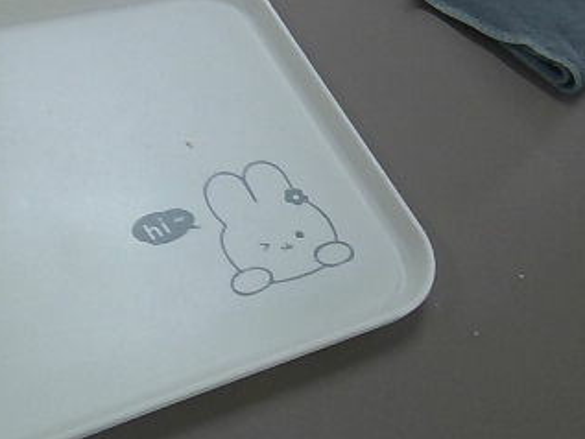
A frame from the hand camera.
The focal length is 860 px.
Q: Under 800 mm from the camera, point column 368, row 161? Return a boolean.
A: True
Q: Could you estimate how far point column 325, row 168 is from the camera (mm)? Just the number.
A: 407
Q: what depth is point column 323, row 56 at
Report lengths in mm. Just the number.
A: 454
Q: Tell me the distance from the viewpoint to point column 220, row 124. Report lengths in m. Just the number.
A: 0.407
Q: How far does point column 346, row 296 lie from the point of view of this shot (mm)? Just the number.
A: 367
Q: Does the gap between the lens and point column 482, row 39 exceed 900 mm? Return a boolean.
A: False
